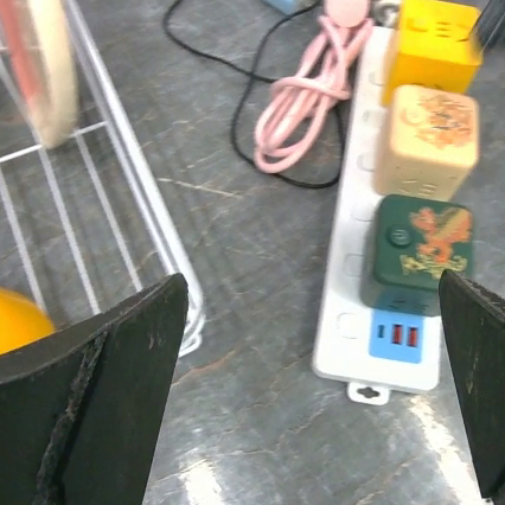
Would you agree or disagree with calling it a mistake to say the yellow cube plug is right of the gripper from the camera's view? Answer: disagree
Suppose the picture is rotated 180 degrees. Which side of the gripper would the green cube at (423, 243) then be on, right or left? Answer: left
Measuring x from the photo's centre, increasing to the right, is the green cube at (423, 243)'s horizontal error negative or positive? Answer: positive
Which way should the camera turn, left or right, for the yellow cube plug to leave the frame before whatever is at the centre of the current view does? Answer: left
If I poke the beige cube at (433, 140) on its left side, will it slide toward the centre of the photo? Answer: no
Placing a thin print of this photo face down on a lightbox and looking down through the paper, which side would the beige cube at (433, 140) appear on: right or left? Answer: left
